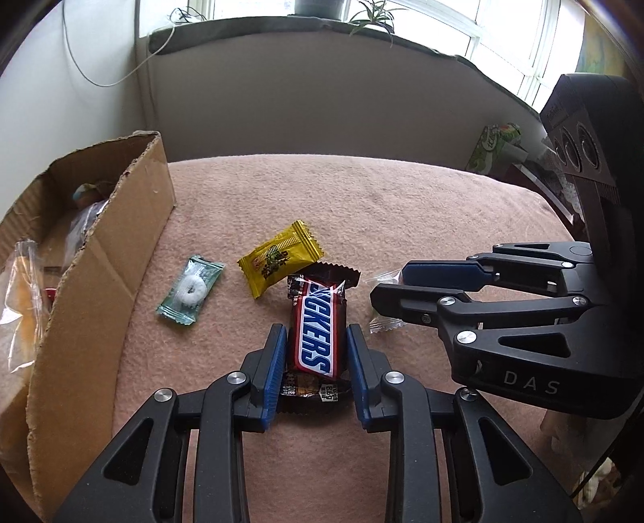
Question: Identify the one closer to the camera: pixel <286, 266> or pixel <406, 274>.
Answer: Pixel <286, 266>.

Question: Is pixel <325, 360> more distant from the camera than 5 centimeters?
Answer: Yes.

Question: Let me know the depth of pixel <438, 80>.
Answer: About 50.9 centimeters.

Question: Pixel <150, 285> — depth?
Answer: About 13.0 centimeters.

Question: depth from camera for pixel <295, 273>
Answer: About 13.3 centimeters.

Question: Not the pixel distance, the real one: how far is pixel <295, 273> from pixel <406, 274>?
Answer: About 7.1 centimeters.

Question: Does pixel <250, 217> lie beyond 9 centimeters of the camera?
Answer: Yes.

